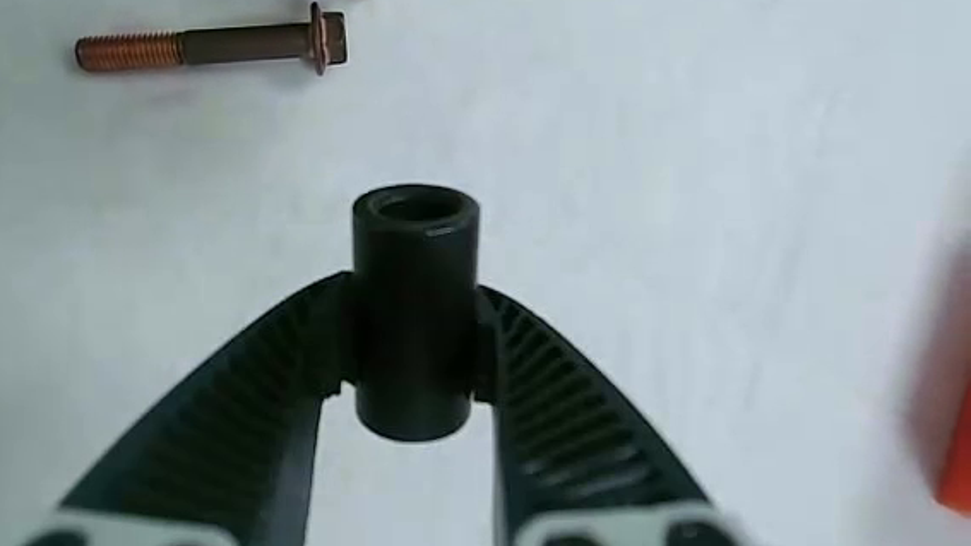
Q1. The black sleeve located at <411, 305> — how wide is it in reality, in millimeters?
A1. About 24 millimeters

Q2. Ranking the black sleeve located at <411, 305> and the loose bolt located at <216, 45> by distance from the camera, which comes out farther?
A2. The loose bolt

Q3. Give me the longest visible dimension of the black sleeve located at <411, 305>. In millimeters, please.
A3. About 45 millimeters

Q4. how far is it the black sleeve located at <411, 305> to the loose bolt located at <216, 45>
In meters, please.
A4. About 0.126 meters

